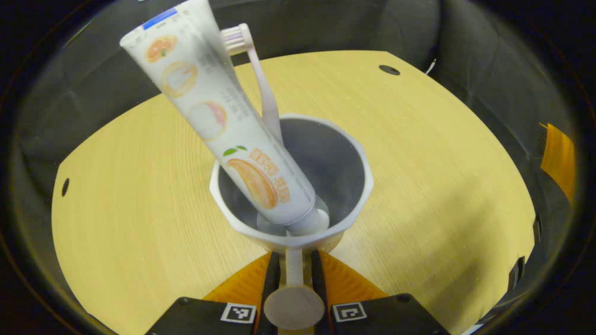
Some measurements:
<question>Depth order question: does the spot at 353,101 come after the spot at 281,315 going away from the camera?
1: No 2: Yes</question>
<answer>2</answer>
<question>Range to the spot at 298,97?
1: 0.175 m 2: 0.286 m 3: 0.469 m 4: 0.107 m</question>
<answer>2</answer>
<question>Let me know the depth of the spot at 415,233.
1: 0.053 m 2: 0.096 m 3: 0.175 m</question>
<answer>3</answer>
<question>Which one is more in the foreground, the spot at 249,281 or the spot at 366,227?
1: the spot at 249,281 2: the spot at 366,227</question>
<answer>1</answer>
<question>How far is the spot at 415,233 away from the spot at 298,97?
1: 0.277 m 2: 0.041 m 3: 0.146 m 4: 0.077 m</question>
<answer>1</answer>
